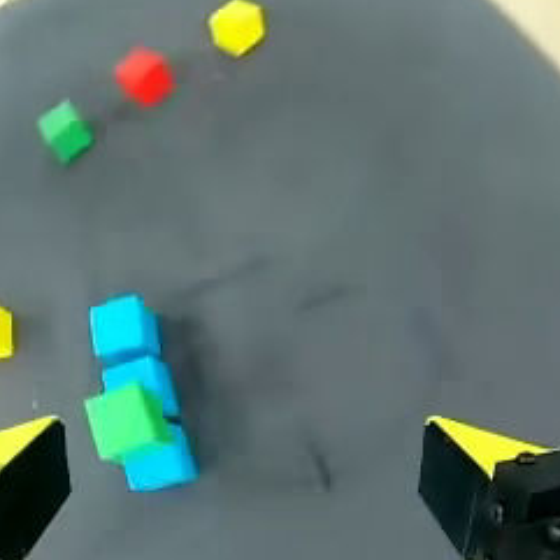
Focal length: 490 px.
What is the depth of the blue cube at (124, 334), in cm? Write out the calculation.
True span ≈ 3.6 cm
Opposite edges: (115, 298), (131, 359)
Span in pixels = sqrt((131 - 115)^2 + (359 - 298)^2) = 63 px
Distance = focal length * true span / span in pixels = 490 * 3.6 / 63 = 28.0 cm
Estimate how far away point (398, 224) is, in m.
0.297
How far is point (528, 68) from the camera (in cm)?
33.5
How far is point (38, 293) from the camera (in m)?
0.321
